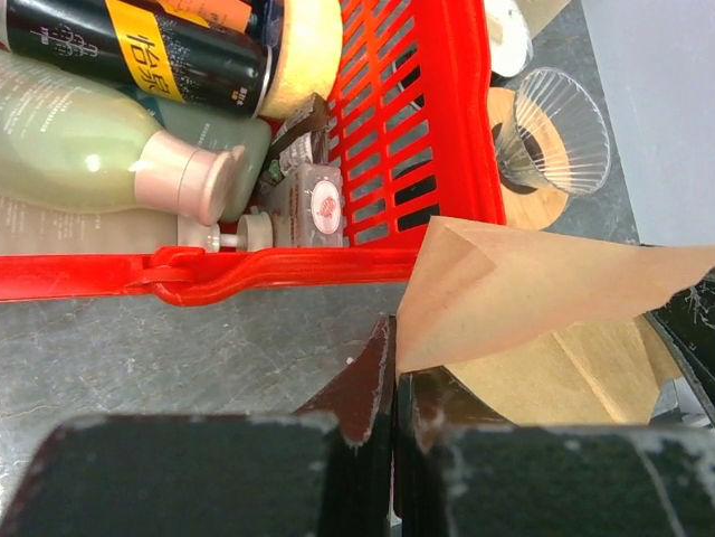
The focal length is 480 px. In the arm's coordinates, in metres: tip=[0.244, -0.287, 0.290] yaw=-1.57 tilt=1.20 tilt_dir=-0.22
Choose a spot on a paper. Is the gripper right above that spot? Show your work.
Paper: at (547, 297)
Spot straight below the gripper: (397, 330)
Error right in the picture ≈ 0.026 m
Error up in the picture ≈ 0.005 m
Picture right, in the arm's axes = (cos(yaw), sin(yaw)) = (cos(-1.57), sin(-1.57)) = (0.001, -1.000)
Picture up, in the arm's axes = (-sin(yaw), cos(yaw)) = (1.000, 0.001)
Move = error right × picture right + error up × picture up = 0.026 × (0.001, -1.000) + 0.005 × (1.000, 0.001) = (0.005, -0.026) m
Target = tip + move = (0.244, -0.287) + (0.005, -0.026) = (0.249, -0.313) m
Distance to move = √(0.005² + (-0.026)²) = 0.026 m
Lined up (within 0.02 m)? 0.026 ≥ 0.02, so no
